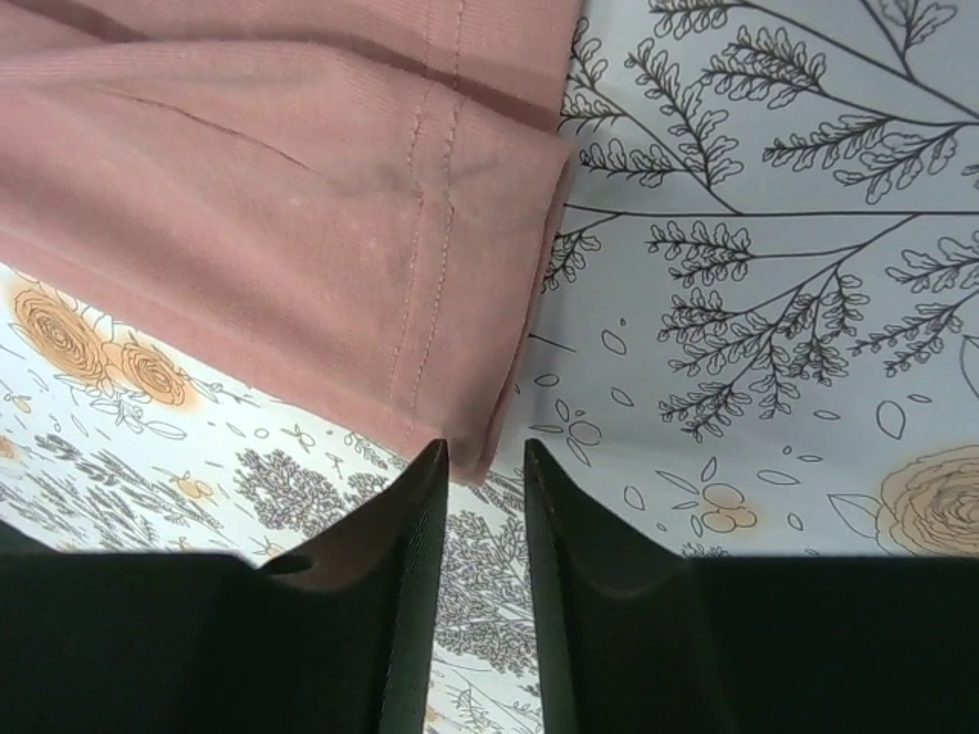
**Which side would I find the pink t-shirt @ x=276, y=199 on relative to my fingers, left or right?**
Left.

**Along the approach direction, how far is the pink t-shirt @ x=276, y=199 past the fingertips?**
40 mm.

